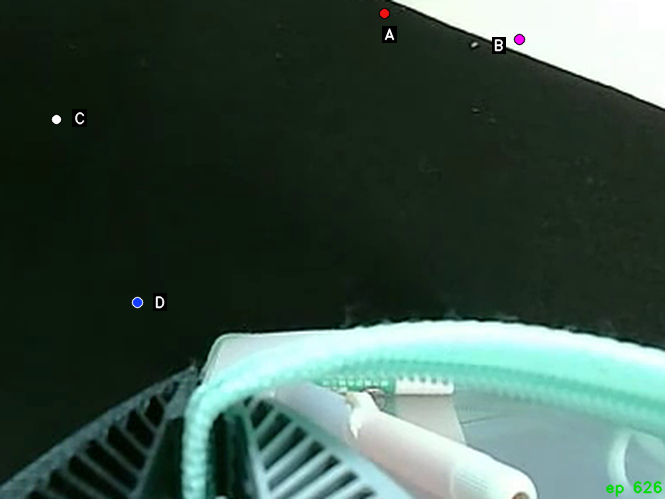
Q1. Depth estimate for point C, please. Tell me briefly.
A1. 279 mm, roughly.

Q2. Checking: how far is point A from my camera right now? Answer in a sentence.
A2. It's about 330 mm away.

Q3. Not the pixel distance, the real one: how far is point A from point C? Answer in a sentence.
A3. It comes to 139 mm.

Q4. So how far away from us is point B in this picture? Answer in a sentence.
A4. That's 342 mm.

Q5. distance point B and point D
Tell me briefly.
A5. Estimated: 193 mm.

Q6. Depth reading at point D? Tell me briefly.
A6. Estimated at 269 mm.

